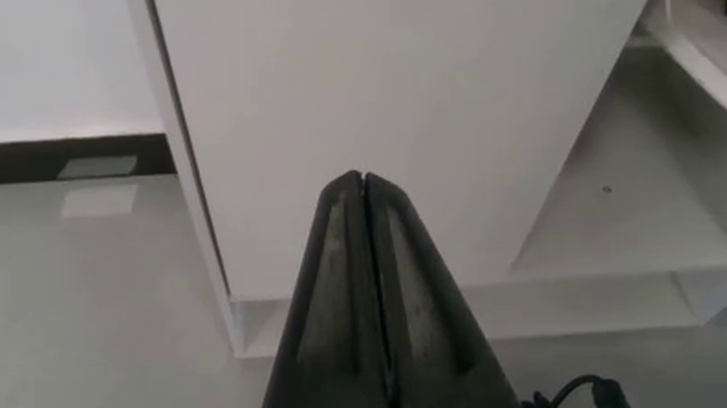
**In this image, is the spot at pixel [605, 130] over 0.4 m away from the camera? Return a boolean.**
True

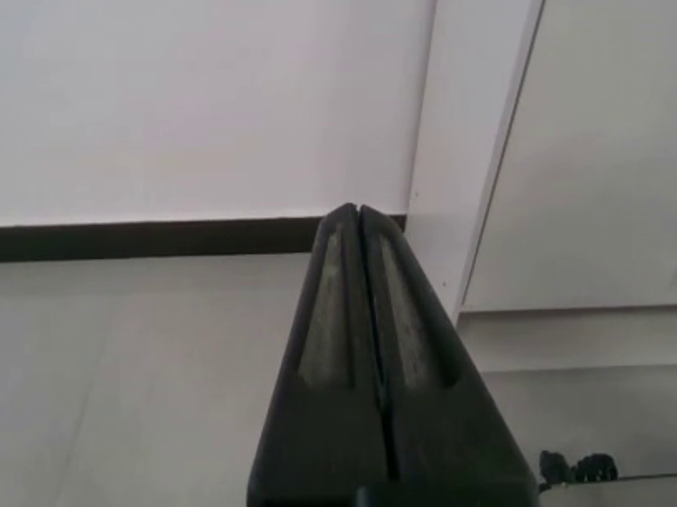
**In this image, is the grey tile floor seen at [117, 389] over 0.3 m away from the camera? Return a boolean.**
True

